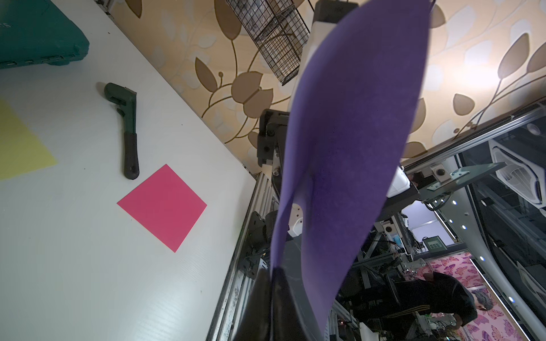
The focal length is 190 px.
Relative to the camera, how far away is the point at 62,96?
36.6 centimetres

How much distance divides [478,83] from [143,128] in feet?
3.103

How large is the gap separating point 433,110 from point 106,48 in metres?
0.970

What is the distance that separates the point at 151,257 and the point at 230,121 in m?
0.514

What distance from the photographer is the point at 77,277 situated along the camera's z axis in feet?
0.916

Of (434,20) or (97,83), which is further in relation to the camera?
(434,20)

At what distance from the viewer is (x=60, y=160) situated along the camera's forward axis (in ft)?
1.055

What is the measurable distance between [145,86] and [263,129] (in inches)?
19.32

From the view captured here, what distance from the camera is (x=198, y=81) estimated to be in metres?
0.687

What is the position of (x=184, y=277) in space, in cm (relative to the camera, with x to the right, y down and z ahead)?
(-18.2, 21.0, 39.6)

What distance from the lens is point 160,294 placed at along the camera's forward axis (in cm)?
35.0

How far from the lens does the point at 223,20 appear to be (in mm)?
583

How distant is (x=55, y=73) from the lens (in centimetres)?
37.4

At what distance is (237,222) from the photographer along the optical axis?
1.920 ft

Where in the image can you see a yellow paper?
(18, 144)

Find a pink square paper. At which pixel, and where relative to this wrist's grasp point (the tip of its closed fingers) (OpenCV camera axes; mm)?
(162,206), offset (-246, 25, 330)

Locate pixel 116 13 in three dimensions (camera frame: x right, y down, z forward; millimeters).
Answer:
(-501, -473, 610)

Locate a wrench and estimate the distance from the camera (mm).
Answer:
(130,130), 429 mm

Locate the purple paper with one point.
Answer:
(348, 147)

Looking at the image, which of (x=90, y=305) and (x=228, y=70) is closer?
(x=90, y=305)
